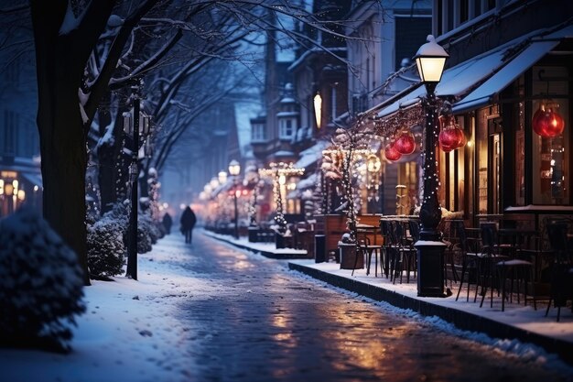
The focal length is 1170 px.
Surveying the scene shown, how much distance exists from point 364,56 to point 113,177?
1774 centimetres

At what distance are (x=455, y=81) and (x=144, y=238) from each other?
1980 cm

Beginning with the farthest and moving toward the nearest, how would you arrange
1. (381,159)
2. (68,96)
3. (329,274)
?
(381,159) > (329,274) > (68,96)

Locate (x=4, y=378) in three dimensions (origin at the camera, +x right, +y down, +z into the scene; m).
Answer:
(-2.39, 1.59, 9.90)

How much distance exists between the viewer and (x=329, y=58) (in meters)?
60.7

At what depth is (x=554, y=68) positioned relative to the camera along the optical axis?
19344 mm

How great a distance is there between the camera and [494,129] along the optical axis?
22250mm

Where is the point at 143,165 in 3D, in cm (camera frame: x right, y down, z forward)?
(-588, -105, 4800)

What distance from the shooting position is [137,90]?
24.5m

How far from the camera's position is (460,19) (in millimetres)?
26406

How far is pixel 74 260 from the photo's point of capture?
11430 mm

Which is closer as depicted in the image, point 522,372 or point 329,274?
point 522,372

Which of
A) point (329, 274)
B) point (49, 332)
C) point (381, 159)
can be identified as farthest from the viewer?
point (381, 159)

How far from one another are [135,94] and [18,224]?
13.4m

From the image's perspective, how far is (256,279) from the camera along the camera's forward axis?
27.7 meters

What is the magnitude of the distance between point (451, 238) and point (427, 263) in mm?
3384

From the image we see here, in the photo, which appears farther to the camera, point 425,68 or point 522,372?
point 425,68

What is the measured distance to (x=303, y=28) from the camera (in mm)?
52531

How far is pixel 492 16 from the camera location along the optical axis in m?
22.7

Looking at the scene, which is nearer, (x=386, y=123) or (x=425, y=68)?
(x=425, y=68)

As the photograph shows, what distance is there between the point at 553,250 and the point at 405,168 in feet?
101

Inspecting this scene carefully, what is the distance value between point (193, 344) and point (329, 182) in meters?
32.5

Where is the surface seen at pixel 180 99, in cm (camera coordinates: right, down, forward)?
(-512, -443, 5662)
